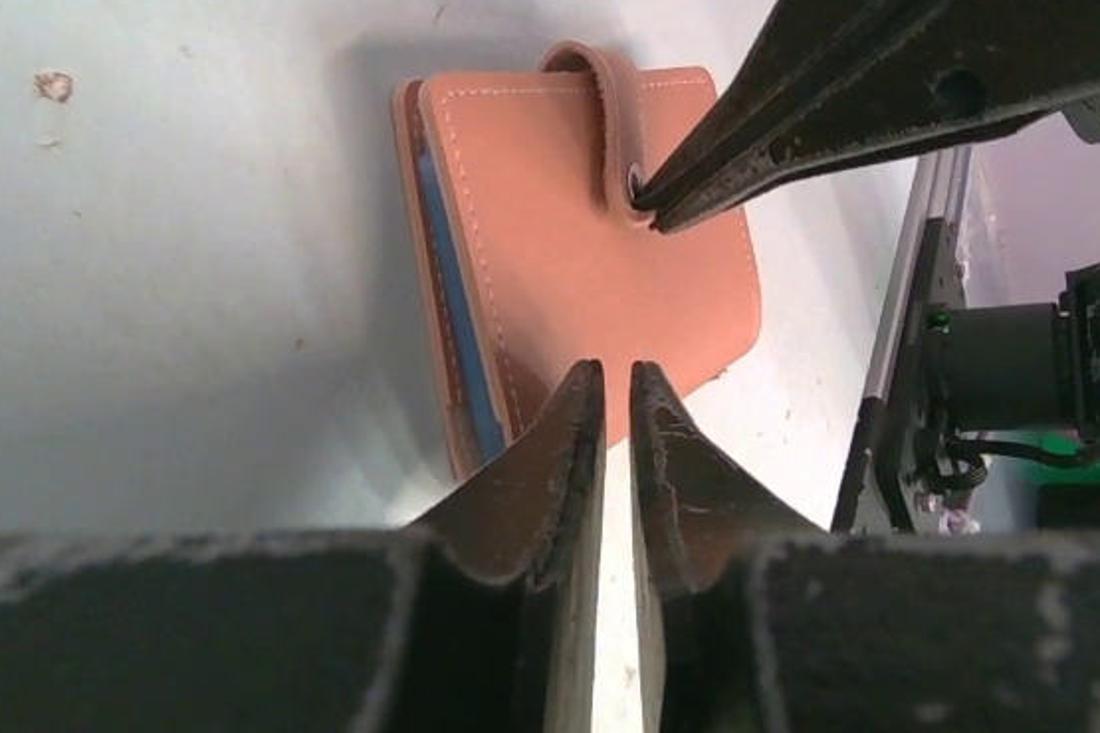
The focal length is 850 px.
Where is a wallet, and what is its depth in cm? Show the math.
Position in the image: (559, 284)
Edge pixels: (534, 71), (621, 437)
Span in pixels = √((621 − 534)² + (437 − 71)²) = 376 px
Physical span ≈ 7.3 cm
Depth = focal length × physical span / span in pixels = 850 × 7.3 / 376 = 16.5 cm
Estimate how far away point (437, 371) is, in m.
0.150
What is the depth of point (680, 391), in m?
0.196
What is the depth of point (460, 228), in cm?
13.7
